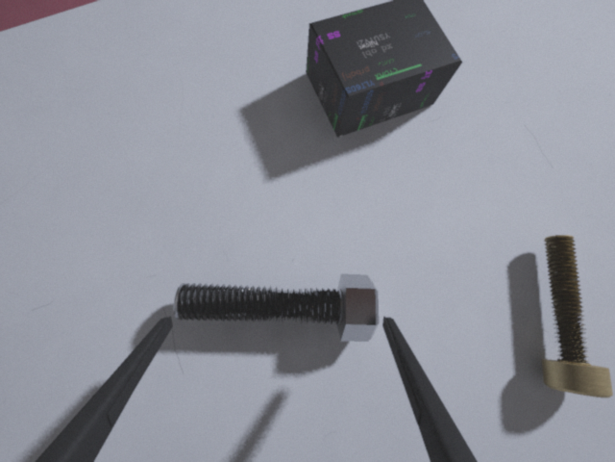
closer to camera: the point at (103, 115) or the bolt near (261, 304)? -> The bolt near (261, 304).
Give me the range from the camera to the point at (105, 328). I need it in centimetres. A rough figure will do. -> About 14 cm.
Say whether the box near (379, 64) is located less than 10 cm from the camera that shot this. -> No.
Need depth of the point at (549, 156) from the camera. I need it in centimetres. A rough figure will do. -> About 18 cm.
